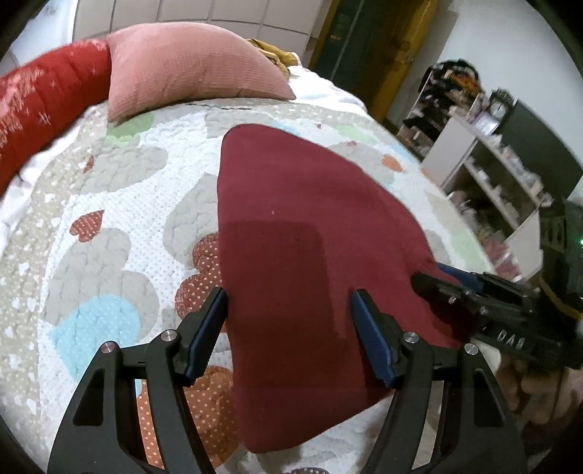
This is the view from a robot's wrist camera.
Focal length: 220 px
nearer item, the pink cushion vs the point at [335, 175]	The point at [335, 175].
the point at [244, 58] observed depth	335 mm.
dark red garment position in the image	[310, 219]
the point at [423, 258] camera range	167 mm.
